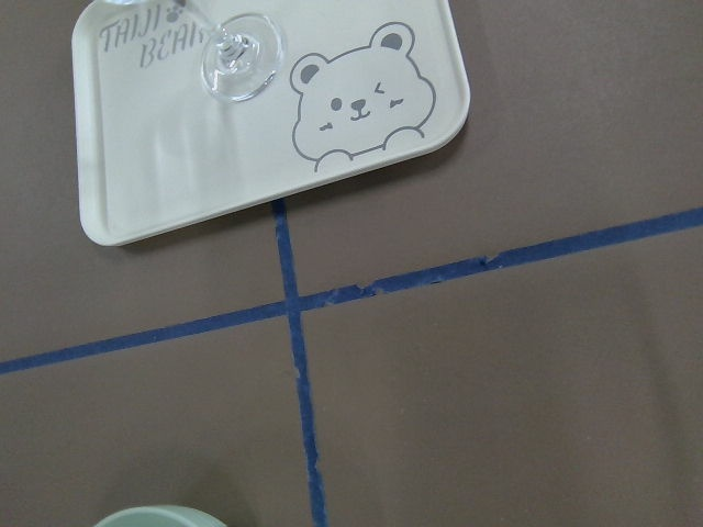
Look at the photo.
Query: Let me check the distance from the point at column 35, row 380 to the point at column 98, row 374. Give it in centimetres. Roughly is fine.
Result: 6 cm
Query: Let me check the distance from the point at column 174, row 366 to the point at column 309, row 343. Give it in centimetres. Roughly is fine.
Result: 11 cm
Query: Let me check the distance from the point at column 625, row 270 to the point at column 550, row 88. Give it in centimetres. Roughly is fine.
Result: 12 cm
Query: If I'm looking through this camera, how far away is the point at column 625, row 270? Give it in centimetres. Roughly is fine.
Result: 28 cm
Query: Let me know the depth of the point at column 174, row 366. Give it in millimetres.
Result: 369 mm
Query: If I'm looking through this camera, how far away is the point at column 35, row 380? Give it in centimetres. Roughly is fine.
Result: 41 cm
